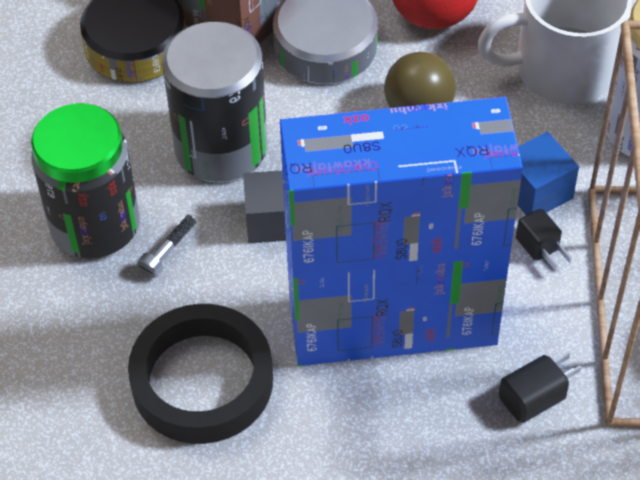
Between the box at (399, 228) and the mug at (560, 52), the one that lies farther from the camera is the mug.
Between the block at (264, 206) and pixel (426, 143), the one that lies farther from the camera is the block at (264, 206).
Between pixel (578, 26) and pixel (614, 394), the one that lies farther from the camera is pixel (578, 26).
